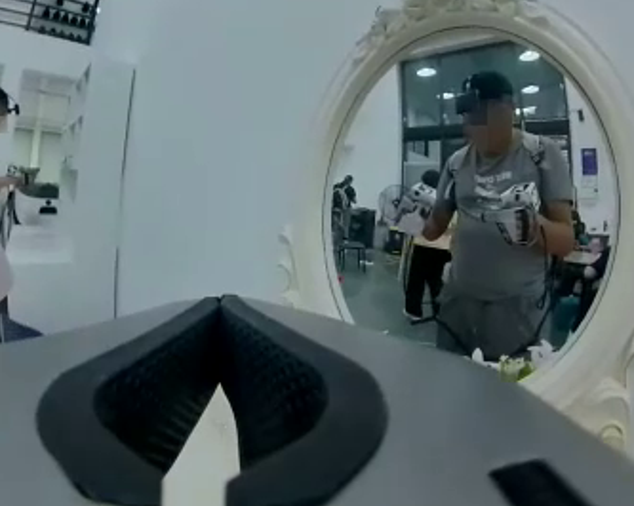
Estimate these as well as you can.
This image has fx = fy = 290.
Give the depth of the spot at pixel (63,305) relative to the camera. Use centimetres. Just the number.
118.0
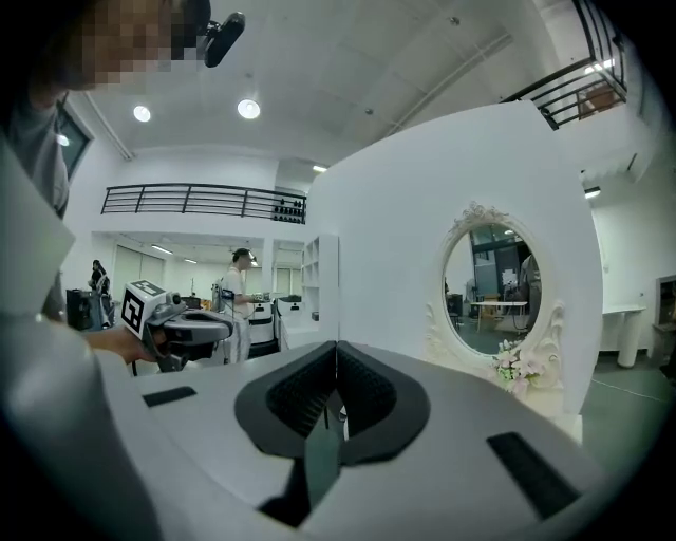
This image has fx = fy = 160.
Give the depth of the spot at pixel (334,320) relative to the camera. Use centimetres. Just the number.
180.0
